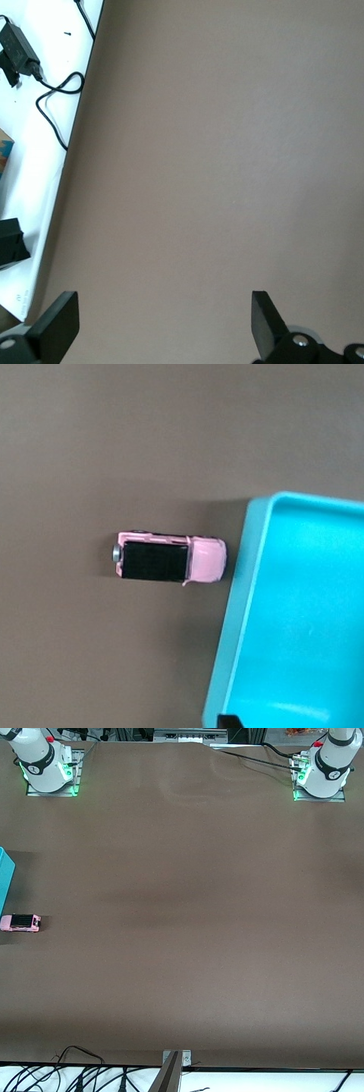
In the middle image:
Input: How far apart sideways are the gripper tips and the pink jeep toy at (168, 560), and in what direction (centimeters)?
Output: right 6.1cm
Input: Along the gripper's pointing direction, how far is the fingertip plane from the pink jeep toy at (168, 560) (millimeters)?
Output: ~299mm
